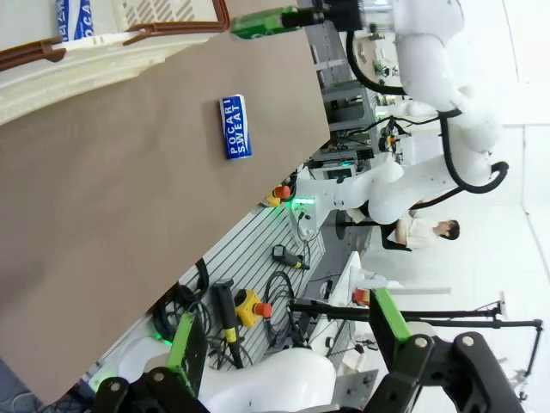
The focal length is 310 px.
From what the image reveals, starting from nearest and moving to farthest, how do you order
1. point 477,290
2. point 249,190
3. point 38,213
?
point 38,213, point 249,190, point 477,290

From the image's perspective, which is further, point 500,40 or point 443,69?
point 500,40

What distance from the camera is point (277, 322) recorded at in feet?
3.456

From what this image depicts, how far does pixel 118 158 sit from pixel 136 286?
0.203 meters

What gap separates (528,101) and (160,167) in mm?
4781

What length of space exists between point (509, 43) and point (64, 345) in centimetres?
495.7

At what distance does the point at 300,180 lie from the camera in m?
1.171

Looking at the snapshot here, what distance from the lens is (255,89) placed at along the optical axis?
74.0 cm

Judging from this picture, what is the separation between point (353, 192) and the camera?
1053 mm

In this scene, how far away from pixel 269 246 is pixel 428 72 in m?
0.748

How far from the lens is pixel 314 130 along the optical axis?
1070 mm

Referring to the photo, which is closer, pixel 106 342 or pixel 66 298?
pixel 66 298

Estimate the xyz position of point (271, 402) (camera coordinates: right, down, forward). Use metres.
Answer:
(-0.013, 0.244, 0.375)

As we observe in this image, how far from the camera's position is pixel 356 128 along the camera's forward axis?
9.389 feet

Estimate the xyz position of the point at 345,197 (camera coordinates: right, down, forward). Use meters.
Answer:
(0.229, -0.088, 1.066)

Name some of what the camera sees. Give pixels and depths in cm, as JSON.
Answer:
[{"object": "basket", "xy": [103, 61], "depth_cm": 25.5}, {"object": "blue can", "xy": [235, 126], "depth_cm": 61.6}]

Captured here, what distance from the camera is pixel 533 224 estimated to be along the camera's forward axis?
3.219 metres

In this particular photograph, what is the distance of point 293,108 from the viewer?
0.929 m
